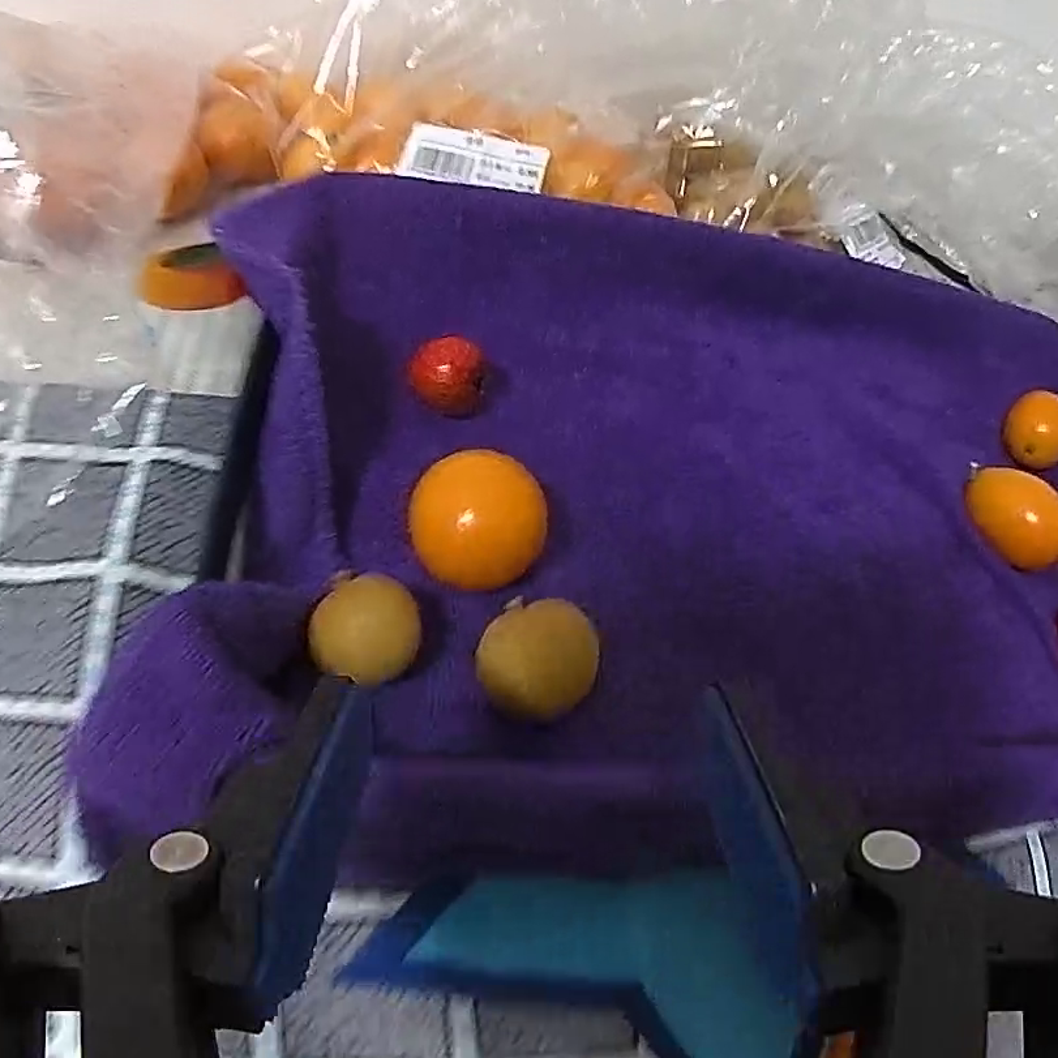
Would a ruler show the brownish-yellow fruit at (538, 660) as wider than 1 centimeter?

yes

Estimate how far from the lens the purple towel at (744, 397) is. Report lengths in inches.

10.8 inches, roughly.

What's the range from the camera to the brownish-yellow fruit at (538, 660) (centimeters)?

It's about 17.4 centimeters away.

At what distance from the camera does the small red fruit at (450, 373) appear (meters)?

Roughly 0.227 meters.

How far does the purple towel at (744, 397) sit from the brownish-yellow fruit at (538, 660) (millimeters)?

I'd say 142 millimeters.

